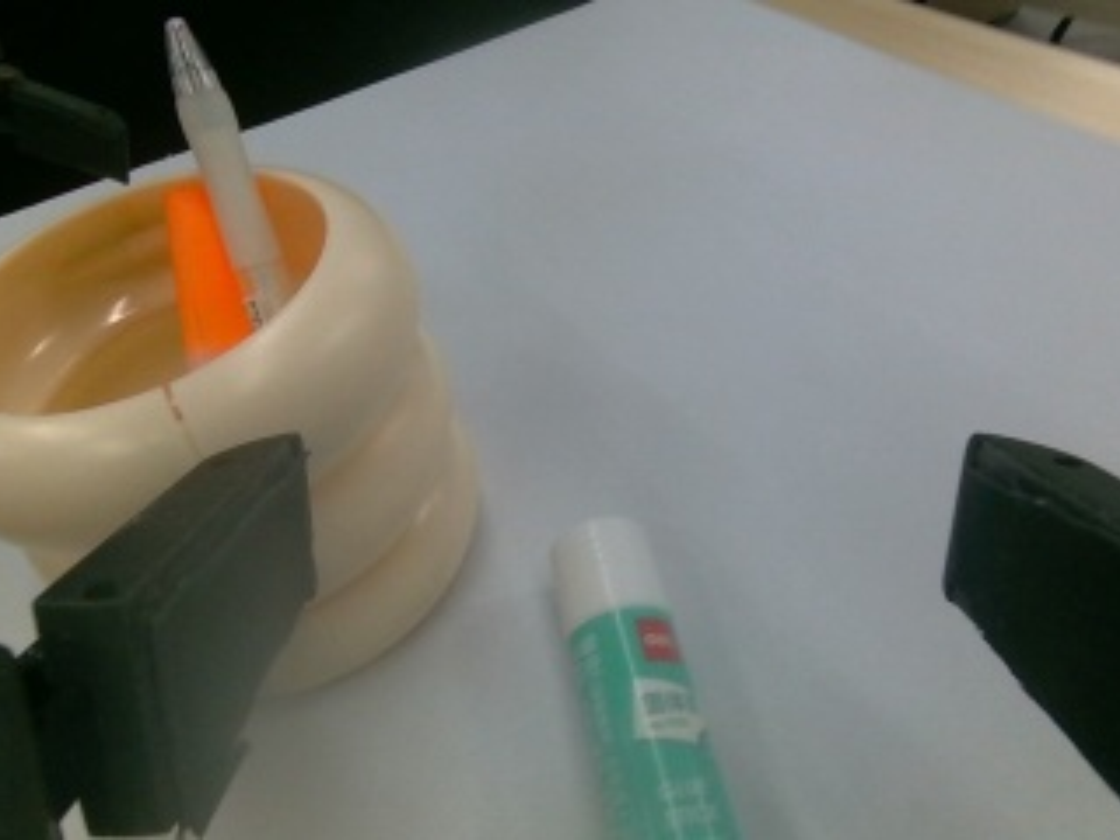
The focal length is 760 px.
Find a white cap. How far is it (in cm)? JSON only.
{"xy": [603, 568], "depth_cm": 17.7}
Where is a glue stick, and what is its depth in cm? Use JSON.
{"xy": [645, 722], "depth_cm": 15.2}
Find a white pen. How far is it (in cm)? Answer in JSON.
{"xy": [208, 113], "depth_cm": 16.3}
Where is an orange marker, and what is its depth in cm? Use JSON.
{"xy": [211, 306], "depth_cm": 17.6}
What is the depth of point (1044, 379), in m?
0.226
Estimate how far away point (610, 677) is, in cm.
16.0
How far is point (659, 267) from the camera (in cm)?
28.9
